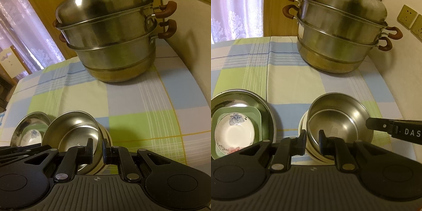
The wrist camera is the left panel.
How far would I have to move to get from the steel bowl at (74, 128) to the point at (19, 33) in a straight line? I need it in centimetres.
Between the steel bowl at (74, 128) and the point at (19, 33), the distance is 164.0 cm.

the point at (1, 53) vs the steel bowl at (74, 128), which is further away
Of the point at (1, 53) and the steel bowl at (74, 128), the more distant from the viewpoint is the point at (1, 53).

Tell me how far into the scene the point at (75, 8) sits, measured from the camera. I need it in centimetres.
From the lens, the point at (75, 8) is about 20.2 cm away.

how far apart the point at (147, 86) and the point at (75, 8)
I need it in centimetres.
The actual distance between the point at (147, 86) and the point at (75, 8) is close to 28.7 cm.

Not the pixel distance, the real one: how far is the point at (79, 104) from the point at (27, 19)? I need it in centimetres.
The distance separating the point at (79, 104) and the point at (27, 19) is roughly 141.9 cm.

At what distance from the camera does the point at (131, 171) appear? I need it in centimetres.
The camera is separated from the point at (131, 171) by 6.0 cm.

Which is closer to the camera if you compare the point at (19, 33) and the point at (147, 86)?
From the camera's viewpoint, the closer of the point at (19, 33) and the point at (147, 86) is the point at (147, 86).

